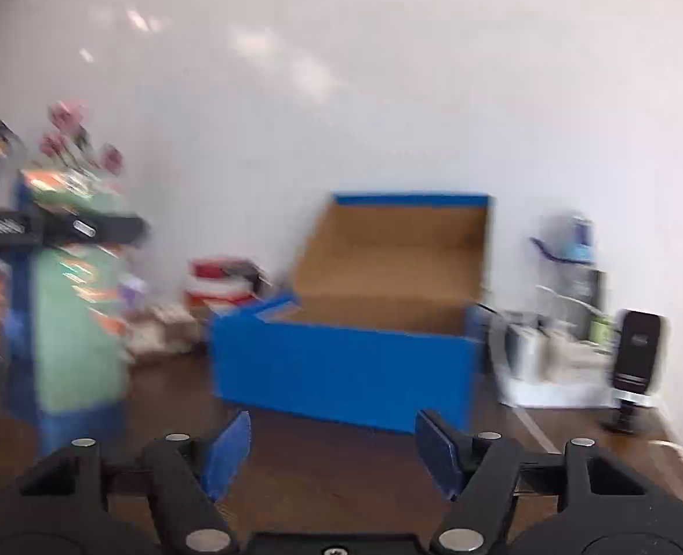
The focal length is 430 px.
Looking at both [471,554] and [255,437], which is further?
[255,437]

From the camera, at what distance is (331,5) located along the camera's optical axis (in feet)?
2.666

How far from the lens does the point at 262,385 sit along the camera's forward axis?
0.436 metres

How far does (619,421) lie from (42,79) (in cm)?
200.2

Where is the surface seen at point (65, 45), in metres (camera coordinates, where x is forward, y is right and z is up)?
(1.233, -1.042, 0.916)

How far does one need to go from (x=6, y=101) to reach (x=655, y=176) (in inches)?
93.94

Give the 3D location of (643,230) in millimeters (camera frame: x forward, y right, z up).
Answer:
(617, 525, 91)

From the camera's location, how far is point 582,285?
0.632 m

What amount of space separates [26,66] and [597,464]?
2.185 m

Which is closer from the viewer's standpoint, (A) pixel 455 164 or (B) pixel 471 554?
(B) pixel 471 554

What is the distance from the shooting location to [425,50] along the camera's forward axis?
2.454 ft

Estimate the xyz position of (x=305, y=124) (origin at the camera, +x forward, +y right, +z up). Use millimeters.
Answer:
(861, -72, 317)

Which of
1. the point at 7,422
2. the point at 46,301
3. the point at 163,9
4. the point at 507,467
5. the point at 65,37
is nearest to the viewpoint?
the point at 507,467

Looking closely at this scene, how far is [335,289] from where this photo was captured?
25.40 inches

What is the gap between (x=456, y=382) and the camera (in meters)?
0.372

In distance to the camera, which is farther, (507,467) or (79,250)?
(79,250)

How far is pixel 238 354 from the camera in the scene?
44.1 centimetres

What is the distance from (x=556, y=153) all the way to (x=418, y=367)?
520mm

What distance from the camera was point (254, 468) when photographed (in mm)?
330

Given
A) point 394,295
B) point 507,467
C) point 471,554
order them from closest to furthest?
point 471,554
point 507,467
point 394,295

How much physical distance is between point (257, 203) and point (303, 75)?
0.299 metres

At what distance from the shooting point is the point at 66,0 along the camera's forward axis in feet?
4.066

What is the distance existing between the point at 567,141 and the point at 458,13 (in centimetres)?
32.6
